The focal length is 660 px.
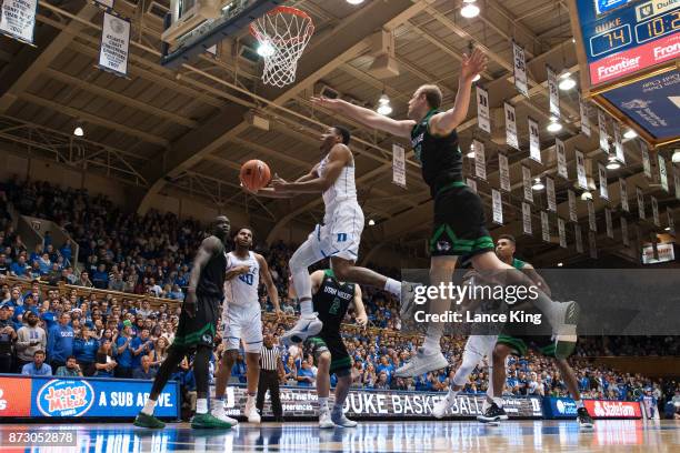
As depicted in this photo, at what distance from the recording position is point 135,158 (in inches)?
936

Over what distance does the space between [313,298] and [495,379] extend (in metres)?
2.34

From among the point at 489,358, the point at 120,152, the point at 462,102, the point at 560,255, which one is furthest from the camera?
the point at 560,255

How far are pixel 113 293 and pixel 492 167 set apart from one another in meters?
16.9

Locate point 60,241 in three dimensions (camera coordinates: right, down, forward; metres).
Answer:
(-8.03, 0.43, 19.08)

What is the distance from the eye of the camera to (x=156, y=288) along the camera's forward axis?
58.3 feet

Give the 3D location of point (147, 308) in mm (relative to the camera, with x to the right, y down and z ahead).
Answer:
(-4464, 1891, 15367)

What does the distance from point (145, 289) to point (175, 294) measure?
0.82 meters

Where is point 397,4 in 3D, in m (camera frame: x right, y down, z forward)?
(1.35, -5.22, 15.62)

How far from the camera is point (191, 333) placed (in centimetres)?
592

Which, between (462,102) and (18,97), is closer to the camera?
(462,102)

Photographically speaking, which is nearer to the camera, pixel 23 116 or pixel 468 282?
pixel 468 282

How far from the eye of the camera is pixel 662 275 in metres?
35.9

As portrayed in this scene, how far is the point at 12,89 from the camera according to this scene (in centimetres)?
1753

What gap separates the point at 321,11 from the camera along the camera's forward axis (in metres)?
16.9

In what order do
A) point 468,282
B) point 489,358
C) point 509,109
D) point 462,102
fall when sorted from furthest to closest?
point 509,109 > point 468,282 > point 489,358 > point 462,102

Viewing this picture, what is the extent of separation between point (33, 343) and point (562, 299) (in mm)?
27306

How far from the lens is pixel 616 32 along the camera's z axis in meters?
7.41

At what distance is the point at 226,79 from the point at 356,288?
45.1 feet

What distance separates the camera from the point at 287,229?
99.1ft

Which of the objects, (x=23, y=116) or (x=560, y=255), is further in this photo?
(x=560, y=255)

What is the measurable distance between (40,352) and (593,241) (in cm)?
2567

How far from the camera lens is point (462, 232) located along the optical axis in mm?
4773
